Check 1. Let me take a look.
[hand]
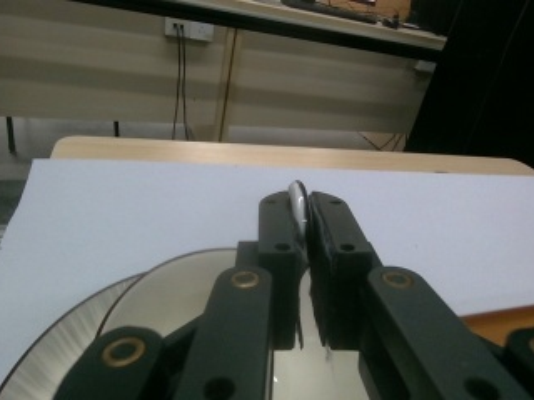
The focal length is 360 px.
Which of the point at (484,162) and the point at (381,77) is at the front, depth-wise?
point at (484,162)
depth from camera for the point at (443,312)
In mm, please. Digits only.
61
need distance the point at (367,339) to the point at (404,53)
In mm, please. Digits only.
1291
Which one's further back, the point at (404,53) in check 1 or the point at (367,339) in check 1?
point at (404,53) in check 1
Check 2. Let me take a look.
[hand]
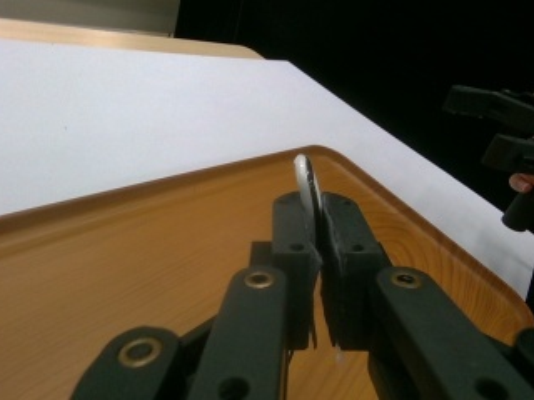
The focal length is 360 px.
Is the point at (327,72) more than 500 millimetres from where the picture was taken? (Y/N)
Y
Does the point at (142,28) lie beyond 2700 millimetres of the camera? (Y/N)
N
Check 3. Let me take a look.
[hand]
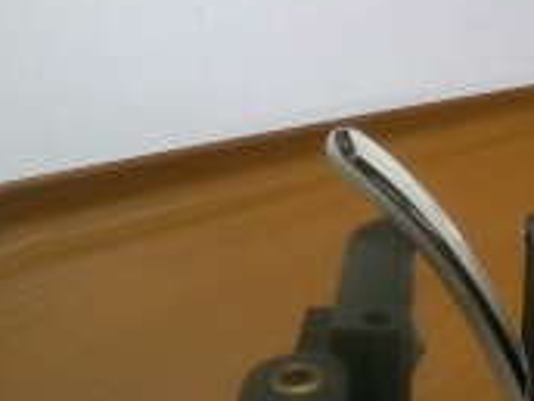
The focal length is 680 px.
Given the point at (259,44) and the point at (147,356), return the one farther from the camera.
point at (259,44)
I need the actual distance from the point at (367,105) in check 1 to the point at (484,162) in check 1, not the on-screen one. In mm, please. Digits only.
1066
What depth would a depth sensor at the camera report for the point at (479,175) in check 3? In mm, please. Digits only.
237
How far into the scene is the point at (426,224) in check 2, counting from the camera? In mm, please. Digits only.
361
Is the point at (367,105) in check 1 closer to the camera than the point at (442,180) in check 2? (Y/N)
N
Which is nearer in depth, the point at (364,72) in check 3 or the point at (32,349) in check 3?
point at (32,349) in check 3
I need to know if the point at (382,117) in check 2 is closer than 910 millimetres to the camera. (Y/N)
N
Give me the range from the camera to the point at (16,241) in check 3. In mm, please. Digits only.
172
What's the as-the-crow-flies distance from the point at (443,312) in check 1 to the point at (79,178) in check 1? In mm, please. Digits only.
336
